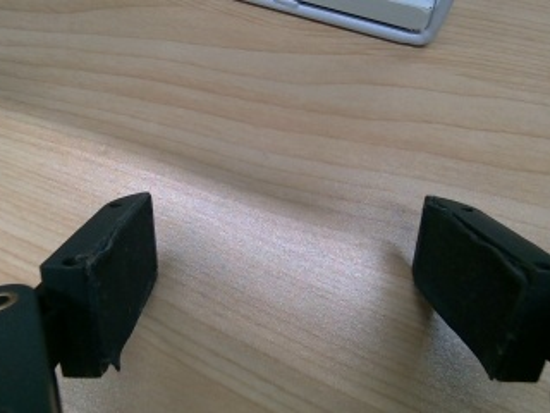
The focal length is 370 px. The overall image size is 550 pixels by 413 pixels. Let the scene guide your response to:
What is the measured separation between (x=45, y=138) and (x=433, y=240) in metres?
0.122

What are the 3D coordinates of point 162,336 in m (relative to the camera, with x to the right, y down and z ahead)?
(-0.029, 0.033, 0.095)

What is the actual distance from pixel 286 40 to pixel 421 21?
0.051 m

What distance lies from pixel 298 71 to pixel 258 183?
0.169 feet

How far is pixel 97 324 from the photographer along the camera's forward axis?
6.3 cm

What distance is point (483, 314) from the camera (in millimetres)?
72

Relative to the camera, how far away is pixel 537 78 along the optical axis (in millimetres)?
145

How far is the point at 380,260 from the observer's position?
108 millimetres

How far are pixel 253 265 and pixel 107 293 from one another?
0.151ft

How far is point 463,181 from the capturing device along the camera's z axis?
122 mm

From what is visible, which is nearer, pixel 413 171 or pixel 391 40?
pixel 413 171

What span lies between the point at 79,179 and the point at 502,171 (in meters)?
0.136

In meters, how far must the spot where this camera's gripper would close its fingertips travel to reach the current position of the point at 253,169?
0.022

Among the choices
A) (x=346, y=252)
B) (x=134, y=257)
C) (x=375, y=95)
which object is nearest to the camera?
(x=134, y=257)

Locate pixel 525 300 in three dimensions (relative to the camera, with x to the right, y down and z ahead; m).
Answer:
(0.041, 0.016, 0.064)

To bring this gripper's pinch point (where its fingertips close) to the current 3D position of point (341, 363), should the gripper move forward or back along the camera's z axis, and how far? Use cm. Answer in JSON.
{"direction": "back", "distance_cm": 1.9}

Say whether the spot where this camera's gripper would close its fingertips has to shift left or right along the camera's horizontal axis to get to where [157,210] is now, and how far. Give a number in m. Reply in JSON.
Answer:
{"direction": "left", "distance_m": 0.038}

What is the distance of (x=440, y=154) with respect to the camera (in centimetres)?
12.6

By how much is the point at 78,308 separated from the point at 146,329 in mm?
37

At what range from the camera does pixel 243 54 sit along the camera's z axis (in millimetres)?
144

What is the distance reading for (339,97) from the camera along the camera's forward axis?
136mm

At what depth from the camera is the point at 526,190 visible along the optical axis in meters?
0.121

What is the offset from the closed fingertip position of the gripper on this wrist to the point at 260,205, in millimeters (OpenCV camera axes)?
(-7, -7, 1)

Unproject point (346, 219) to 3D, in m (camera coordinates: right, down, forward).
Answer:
(0.021, 0.004, 0.113)

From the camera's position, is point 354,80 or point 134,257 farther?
point 354,80

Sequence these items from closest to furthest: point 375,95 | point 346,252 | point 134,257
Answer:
point 134,257
point 346,252
point 375,95

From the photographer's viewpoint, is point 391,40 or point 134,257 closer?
point 134,257
